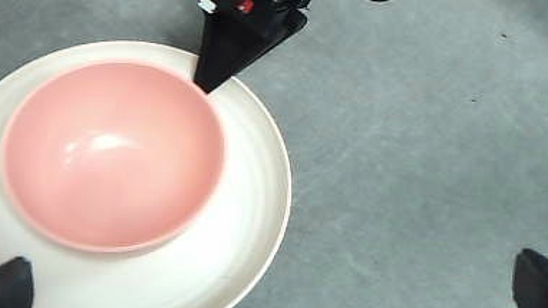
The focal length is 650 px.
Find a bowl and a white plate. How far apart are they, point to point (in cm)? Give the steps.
Bowl: at (114, 146), depth ≈ 41.6 cm
White plate: at (101, 301), depth ≈ 36.0 cm
Difference across the image ≈ 8.3 cm
Depth difference = 41.6 - 36.0 = 5.6 cm
Straight-line distance = √(difference across the image² + depth difference²) = √(8.3² + 5.6²) = 10.0 cm
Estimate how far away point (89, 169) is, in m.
0.41
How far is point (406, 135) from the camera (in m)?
0.47
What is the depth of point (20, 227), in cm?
38.3
